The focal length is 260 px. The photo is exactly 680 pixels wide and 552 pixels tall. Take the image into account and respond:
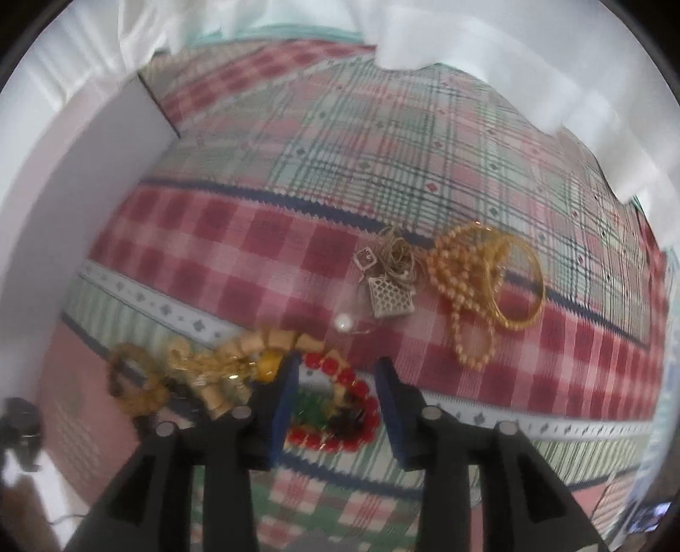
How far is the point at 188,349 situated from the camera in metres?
0.155

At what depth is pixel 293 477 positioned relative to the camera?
0.139 m

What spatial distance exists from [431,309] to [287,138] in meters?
0.179

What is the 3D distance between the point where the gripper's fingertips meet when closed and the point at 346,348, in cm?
2.8

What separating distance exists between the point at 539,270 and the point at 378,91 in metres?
0.225

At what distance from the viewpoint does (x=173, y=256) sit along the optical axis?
17.4 cm

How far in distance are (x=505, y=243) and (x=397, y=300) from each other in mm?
98

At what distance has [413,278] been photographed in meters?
0.157

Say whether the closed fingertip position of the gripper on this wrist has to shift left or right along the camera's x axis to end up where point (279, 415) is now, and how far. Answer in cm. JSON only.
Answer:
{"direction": "left", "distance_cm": 2.0}

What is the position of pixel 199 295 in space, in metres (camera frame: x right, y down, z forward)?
(-0.096, 0.001, 0.166)

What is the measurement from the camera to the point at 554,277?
0.158 meters

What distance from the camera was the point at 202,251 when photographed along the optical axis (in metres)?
0.173

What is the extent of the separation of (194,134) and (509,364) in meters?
0.344

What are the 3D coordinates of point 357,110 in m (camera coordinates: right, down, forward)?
(0.020, -0.168, 0.197)

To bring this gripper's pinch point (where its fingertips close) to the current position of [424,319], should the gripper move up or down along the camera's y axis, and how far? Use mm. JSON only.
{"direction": "up", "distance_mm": 20}

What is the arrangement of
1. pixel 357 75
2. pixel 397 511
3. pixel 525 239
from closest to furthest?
pixel 397 511, pixel 525 239, pixel 357 75

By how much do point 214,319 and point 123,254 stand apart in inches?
4.92

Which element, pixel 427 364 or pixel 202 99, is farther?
pixel 202 99

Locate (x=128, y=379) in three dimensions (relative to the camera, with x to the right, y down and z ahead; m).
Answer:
(-0.169, 0.070, 0.155)

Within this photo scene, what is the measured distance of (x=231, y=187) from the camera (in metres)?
0.183

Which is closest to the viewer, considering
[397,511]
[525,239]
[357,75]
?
[397,511]

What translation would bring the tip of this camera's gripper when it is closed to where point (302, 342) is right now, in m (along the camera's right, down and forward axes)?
(-0.020, -0.008, 0.019)

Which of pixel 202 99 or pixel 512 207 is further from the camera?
pixel 202 99

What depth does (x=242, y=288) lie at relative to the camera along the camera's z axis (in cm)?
16.6

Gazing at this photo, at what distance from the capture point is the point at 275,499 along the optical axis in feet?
0.445

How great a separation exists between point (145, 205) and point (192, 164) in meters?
0.060

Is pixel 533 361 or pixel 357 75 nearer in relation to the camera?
pixel 533 361
